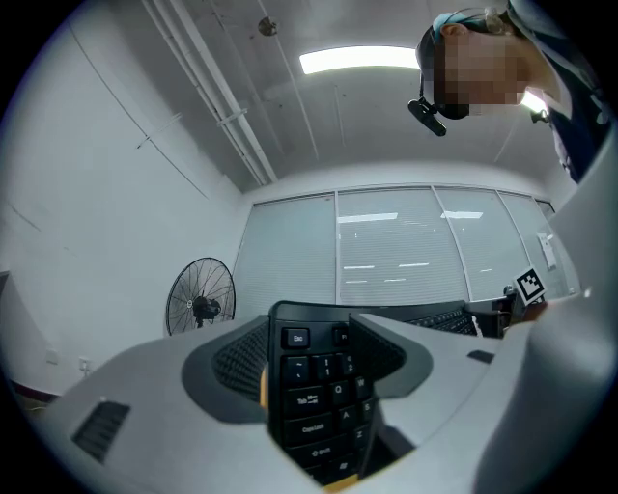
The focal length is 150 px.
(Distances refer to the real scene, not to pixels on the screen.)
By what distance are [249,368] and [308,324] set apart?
45 millimetres

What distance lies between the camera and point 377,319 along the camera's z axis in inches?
3.01

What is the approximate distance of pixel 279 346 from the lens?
7.8 centimetres

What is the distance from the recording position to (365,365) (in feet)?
0.226

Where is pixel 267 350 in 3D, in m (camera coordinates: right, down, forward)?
(-0.026, 0.064, 0.079)

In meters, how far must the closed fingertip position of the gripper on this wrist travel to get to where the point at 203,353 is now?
0.085

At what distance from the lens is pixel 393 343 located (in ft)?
0.167

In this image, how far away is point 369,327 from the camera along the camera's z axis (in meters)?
0.069

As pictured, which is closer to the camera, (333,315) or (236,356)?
(236,356)

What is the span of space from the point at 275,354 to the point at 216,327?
38mm

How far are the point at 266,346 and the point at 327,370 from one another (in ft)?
0.135

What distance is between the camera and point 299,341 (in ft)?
0.273

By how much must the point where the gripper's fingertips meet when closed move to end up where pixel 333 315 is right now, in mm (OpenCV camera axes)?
(10, -6, -11)

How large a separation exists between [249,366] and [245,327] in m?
0.022

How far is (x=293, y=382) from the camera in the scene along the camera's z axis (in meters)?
0.066

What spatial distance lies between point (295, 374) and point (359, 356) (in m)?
0.040

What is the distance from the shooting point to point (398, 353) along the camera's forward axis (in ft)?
0.153

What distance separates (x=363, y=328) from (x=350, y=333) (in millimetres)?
21

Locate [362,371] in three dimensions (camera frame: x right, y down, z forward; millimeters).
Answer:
(33, 76, 71)

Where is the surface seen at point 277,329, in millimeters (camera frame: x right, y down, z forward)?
(-20, 51, 84)

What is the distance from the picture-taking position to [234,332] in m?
0.060
